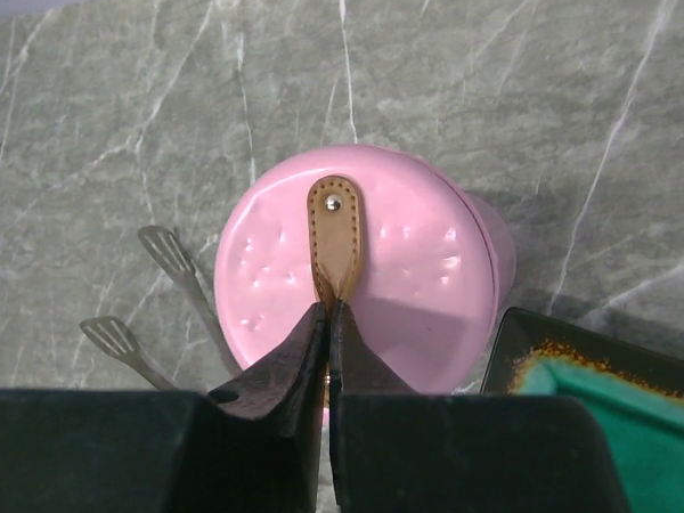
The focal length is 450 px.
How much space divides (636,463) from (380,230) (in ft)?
0.803

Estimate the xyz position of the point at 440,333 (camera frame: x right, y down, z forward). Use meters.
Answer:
(0.034, 0.027, 0.155)

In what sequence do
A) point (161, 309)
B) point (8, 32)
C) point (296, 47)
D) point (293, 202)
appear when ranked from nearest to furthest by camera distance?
point (293, 202)
point (296, 47)
point (161, 309)
point (8, 32)

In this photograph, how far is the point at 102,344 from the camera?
44.3 centimetres

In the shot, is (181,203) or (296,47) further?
(181,203)

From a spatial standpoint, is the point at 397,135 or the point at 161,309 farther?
the point at 161,309

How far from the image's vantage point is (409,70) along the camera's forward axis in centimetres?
33.1

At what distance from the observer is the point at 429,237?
15.2cm

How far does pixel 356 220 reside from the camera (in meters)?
0.154

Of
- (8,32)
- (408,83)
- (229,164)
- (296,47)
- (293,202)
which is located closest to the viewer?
(293,202)

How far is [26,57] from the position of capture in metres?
0.517

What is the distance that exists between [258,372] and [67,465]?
5.9 cm

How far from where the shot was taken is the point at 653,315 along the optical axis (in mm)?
274

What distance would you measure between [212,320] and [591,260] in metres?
0.315

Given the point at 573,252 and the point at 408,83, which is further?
the point at 408,83

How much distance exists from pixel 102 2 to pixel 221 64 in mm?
177

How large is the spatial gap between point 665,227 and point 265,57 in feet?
1.064

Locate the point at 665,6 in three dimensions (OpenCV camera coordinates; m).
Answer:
(0.193, -0.150, 0.265)

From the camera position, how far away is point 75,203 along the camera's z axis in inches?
19.38

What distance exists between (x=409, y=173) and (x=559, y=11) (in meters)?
0.221

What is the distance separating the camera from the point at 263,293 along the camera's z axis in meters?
0.167

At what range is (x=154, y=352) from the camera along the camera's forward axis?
17.81 inches

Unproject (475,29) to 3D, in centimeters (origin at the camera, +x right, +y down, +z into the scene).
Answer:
(9.3, -15.9, 31.0)
